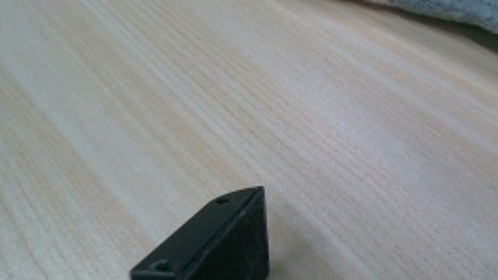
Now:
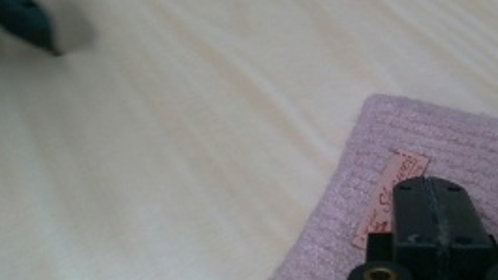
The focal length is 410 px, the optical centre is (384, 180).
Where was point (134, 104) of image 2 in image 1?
out of view
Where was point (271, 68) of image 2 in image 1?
out of view
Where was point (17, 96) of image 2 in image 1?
out of view
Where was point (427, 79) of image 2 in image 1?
out of view
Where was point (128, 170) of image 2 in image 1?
out of view
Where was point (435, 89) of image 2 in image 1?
out of view
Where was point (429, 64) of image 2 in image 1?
out of view
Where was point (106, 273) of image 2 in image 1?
out of view
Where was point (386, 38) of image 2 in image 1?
out of view
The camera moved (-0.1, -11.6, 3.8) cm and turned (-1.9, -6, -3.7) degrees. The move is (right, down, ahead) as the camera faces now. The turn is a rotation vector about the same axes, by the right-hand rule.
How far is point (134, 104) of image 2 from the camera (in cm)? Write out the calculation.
In image 1: out of view, so can't triangulate
Estimated depth ≈ 16.0 cm
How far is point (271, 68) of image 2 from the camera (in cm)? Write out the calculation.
In image 1: out of view, so can't triangulate
Estimated depth ≈ 16.3 cm
